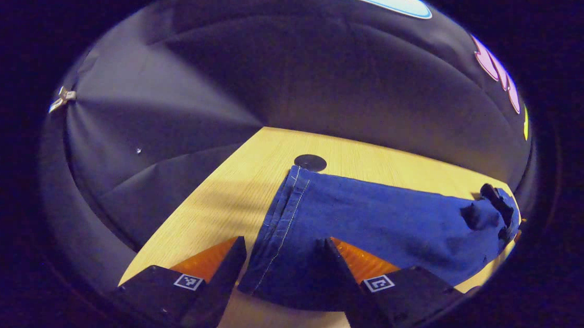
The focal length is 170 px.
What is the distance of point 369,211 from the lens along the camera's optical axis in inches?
7.46

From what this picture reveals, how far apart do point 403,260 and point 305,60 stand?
1.174ft

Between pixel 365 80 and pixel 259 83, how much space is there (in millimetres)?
200

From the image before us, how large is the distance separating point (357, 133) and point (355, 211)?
21.0cm

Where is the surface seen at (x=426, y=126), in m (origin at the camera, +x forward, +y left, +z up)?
(0.254, -0.280, 0.091)

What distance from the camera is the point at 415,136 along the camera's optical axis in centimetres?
28.3

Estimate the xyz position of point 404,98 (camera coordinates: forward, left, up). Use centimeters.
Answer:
(23.4, -20.8, 13.9)

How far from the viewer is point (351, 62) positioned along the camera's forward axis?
21.8cm

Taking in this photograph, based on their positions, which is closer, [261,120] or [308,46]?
[308,46]

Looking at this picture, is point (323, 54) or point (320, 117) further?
point (320, 117)

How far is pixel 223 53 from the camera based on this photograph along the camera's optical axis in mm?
244

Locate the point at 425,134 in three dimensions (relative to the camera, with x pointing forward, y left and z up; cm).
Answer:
(26.8, -28.8, 7.4)

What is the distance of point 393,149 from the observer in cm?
33.0

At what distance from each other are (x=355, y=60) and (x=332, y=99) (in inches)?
3.88

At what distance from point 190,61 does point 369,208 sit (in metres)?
0.464

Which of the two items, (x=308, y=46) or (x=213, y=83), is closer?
(x=308, y=46)

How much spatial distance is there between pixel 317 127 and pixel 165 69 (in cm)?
39.0

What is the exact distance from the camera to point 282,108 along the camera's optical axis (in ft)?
1.079

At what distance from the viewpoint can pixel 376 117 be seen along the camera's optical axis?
0.943ft

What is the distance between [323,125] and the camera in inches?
13.53

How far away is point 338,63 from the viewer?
226 mm
